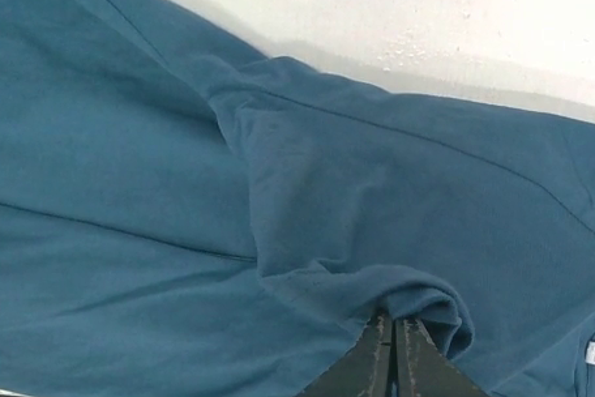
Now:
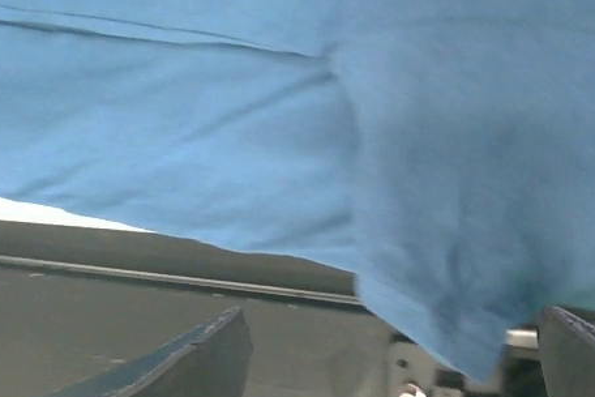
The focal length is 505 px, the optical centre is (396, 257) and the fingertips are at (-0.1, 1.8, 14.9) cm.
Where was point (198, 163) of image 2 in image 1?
[77, 332]
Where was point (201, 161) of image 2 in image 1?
[81, 331]
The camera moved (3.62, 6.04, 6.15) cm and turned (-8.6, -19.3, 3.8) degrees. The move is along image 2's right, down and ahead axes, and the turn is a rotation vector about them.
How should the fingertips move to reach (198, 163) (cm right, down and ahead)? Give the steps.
In image 1: (77, 332)
Lens distortion: small
Corrected for the turn = (77, 332) rotated by (8.6, 19.3, -3.8) degrees = (284, 263)
Shift in y = 263 - 163 = 100 px
Pixels from centre = 263 - 257 = 6 px
Depth = (focal length · move down - pixels from centre · move ahead) / shift = (505 · 6.04 - 6 · 6.15) / 100 = (3050.2 - 36.9) / 100 = 3013.3 / 100 = 30.1 cm
Right of the camera = (x - centre x) · depth / focal length = (198 - 396) · 30.1 / 505 = -11.8 cm
Down from the camera = (y - centre y) · depth / focal length = (163 - 257) · 30.1 / 505 = -5.6 cm
Offset = (right, down, depth) - fingertips = (-11.8, -5.6, 30.1) - (-0.1, 1.8, 14.9) = (-11.7, -7.4, 15.2) cm
Between the fingers? no
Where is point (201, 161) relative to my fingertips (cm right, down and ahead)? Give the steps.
In image 1: (81, 331)
Lens distortion: small
Corrected for the turn = (81, 331) rotated by (8.6, 19.3, -3.8) degrees = (287, 262)
Shift in y = 262 - 161 = 101 px
Pixels from centre = 262 - 257 = 5 px
Depth = (focal length · move down - pixels from centre · move ahead) / shift = (505 · 6.04 - 5 · 6.15) / 101 = (3050.2 - 30.75) / 101 = 3019.45 / 101 = 29.9 cm
Right of the camera = (x - centre x) · depth / focal length = (201 - 396) · 29.9 / 505 = -11.5 cm
Down from the camera = (y - centre y) · depth / focal length = (161 - 257) · 29.9 / 505 = -5.7 cm
Offset = (right, down, depth) - fingertips = (-11.5, -5.7, 29.9) - (-0.1, 1.8, 14.9) = (-11.4, -7.5, 15.0) cm
Between the fingers? no
